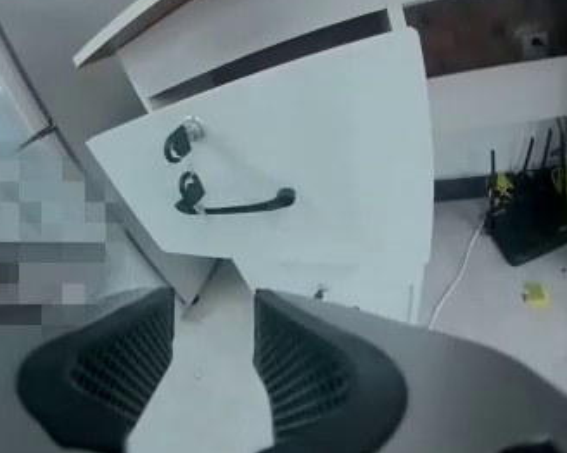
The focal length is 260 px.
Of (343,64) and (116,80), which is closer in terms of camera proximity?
(343,64)

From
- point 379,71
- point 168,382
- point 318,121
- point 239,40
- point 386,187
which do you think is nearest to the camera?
point 379,71

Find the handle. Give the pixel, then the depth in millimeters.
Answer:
(270,203), 191 millimeters

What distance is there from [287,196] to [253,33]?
163mm

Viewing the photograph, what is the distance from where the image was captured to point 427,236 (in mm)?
192

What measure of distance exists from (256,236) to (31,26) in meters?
0.62

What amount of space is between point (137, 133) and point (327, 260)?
199 millimetres

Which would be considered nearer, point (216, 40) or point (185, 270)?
point (216, 40)

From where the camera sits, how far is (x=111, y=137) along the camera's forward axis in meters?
0.20

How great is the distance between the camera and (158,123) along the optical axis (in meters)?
0.17

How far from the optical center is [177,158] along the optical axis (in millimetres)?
157

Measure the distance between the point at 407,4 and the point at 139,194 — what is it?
31.2 cm

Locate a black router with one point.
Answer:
(531,218)

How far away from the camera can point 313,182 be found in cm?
18.0

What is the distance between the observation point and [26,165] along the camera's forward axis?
0.41 meters

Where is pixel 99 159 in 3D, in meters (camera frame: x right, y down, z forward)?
(-0.192, -0.064, 0.224)

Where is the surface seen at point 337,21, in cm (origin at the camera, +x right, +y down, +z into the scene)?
(5.7, -17.1, 18.6)

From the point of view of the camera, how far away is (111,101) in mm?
491

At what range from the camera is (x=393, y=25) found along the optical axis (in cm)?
17.9
